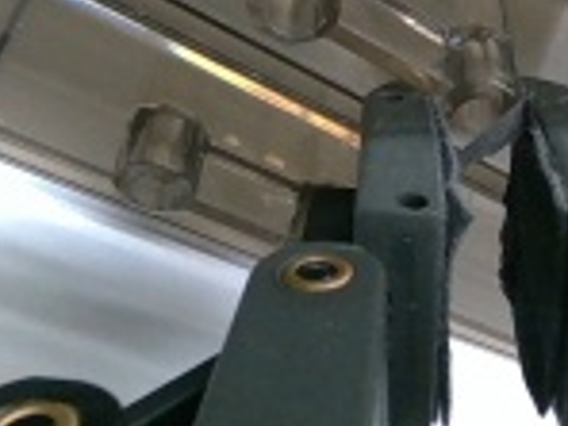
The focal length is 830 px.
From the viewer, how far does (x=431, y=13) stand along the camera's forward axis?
96 mm

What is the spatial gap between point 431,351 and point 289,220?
4.2cm

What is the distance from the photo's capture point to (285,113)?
0.359ft

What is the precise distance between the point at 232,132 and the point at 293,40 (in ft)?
0.07

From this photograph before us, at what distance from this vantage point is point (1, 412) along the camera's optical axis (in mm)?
64

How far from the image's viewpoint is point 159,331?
0.379 feet

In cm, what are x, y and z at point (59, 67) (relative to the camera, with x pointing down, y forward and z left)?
(-1.8, 10.8, 2.7)

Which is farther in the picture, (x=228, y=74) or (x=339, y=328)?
(x=228, y=74)

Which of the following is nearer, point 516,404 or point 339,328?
point 339,328

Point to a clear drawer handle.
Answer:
(473,71)

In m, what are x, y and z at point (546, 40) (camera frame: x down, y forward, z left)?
(-0.019, 0.089, -0.030)

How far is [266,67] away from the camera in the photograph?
0.10 meters

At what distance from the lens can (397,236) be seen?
77mm

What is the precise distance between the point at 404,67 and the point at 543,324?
0.103ft

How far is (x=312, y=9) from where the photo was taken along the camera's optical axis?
91 millimetres

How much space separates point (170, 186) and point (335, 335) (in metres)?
0.05

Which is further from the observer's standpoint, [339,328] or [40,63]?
[40,63]

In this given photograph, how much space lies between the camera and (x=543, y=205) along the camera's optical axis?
8.4 centimetres
